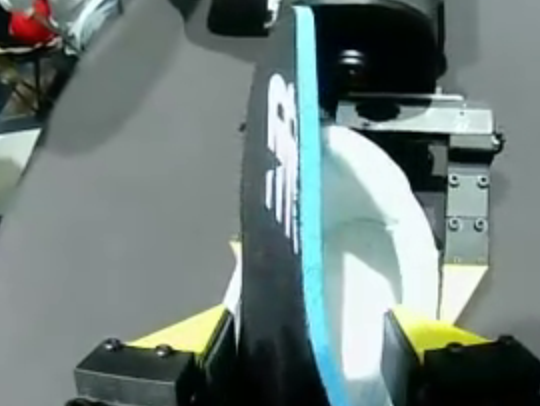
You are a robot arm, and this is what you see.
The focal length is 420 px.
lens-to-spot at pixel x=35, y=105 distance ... 1.95 m
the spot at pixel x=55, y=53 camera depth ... 1.69 m
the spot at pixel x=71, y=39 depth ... 1.17 m
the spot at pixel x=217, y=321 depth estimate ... 0.12 m
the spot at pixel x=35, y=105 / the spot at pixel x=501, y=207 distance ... 2.26 m
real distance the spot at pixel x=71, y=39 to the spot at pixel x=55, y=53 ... 0.65 m
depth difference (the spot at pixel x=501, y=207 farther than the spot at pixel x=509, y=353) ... 0.14 m
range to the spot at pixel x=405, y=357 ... 0.10 m
